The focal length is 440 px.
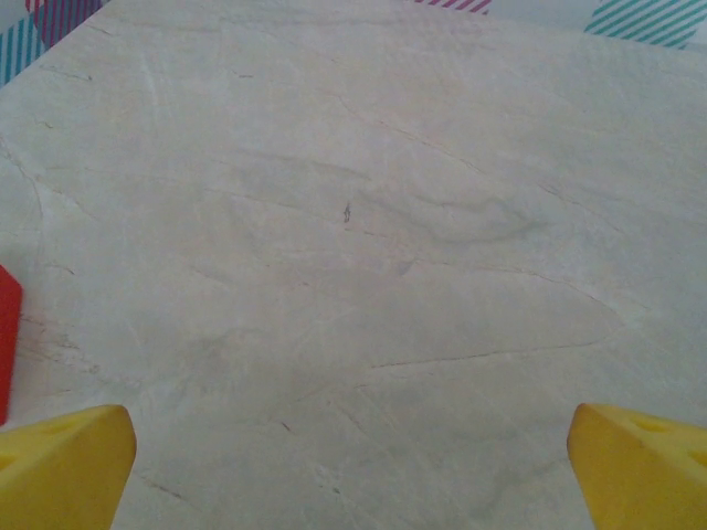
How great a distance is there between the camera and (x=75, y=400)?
0.509 ft

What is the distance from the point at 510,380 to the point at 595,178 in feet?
0.488

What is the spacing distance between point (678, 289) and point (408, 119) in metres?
0.172

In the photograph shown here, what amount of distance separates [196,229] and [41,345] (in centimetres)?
7.8

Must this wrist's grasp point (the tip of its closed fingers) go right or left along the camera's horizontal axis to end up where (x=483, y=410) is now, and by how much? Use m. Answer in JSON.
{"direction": "right", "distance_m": 0.051}

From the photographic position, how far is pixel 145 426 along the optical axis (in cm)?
15.2

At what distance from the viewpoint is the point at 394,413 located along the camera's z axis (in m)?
0.162

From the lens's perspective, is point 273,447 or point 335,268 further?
point 335,268

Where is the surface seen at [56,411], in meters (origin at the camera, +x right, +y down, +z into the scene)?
(-0.103, 0.052, 0.153)

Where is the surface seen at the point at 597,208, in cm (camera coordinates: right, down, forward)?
(13.8, -3.2, 23.7)

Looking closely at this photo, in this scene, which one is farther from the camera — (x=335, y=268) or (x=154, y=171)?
(x=154, y=171)

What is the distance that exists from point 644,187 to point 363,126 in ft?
0.553

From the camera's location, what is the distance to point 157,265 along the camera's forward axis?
0.192m

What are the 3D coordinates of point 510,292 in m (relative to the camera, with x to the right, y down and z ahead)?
(0.075, 0.012, 0.199)

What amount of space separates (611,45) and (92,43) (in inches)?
15.73

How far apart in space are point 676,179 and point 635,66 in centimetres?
13.4

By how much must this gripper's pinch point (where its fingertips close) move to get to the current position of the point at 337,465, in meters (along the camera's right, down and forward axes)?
(-0.004, 0.034, 0.056)

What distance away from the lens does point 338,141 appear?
0.828 feet

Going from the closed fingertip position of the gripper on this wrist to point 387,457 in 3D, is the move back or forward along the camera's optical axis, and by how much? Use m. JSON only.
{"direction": "forward", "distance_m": 0.059}

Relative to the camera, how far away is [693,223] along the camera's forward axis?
0.236 metres

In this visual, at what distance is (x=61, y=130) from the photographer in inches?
9.42

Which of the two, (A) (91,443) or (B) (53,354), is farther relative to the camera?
(B) (53,354)

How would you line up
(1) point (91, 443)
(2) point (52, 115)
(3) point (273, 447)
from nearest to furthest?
1. (1) point (91, 443)
2. (3) point (273, 447)
3. (2) point (52, 115)

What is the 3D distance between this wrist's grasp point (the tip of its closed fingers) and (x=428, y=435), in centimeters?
7.6

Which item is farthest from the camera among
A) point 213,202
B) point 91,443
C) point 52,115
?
point 52,115

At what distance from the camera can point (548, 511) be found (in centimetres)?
14.6

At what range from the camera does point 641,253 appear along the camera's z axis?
0.721 feet
